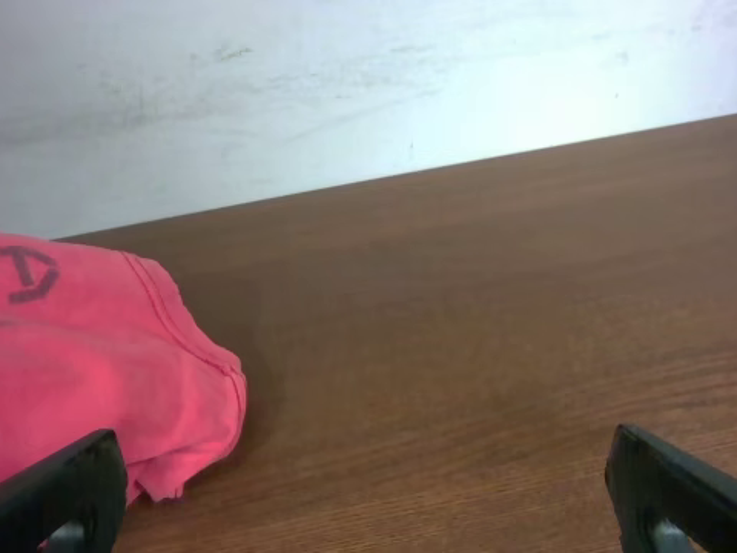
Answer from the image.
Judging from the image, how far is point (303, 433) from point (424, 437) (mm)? 75
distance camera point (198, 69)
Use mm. 532
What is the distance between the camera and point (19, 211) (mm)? 586
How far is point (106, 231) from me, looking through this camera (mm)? 607
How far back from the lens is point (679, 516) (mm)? 75
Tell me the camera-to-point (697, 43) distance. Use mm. 591
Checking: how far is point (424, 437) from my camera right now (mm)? 298
